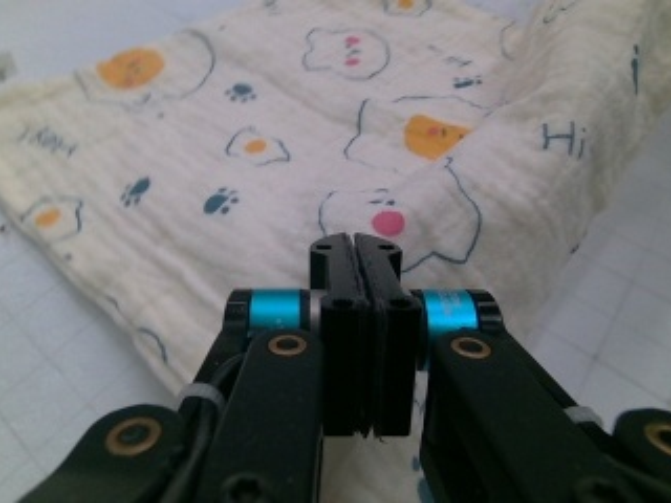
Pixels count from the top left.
The camera is separated from the surface at (34, 267) by 6.6 in.
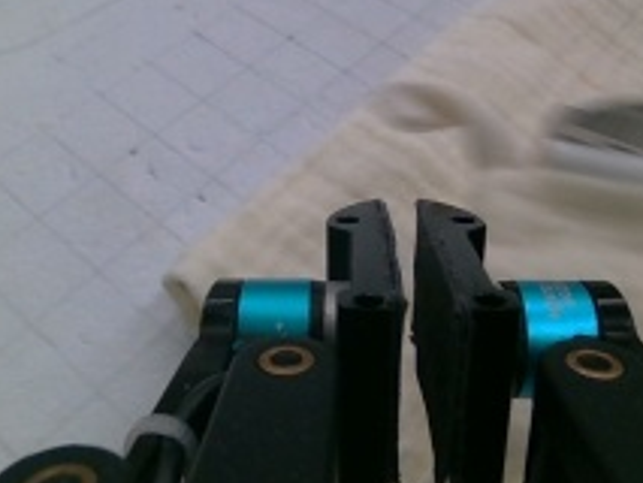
The camera is separated from the surface at (472, 233) by 3.8 in.
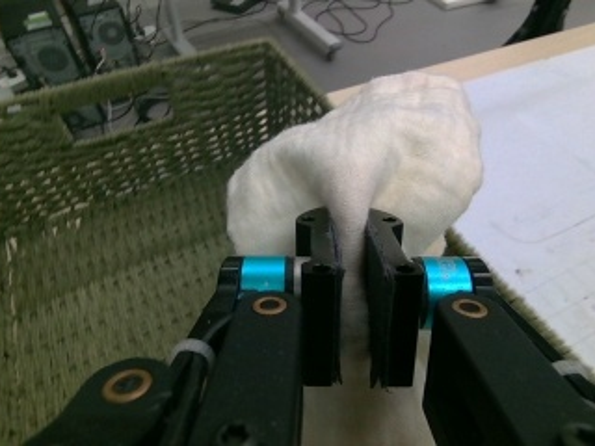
The camera is separated from the surface at (396, 71) by 68.0 in.
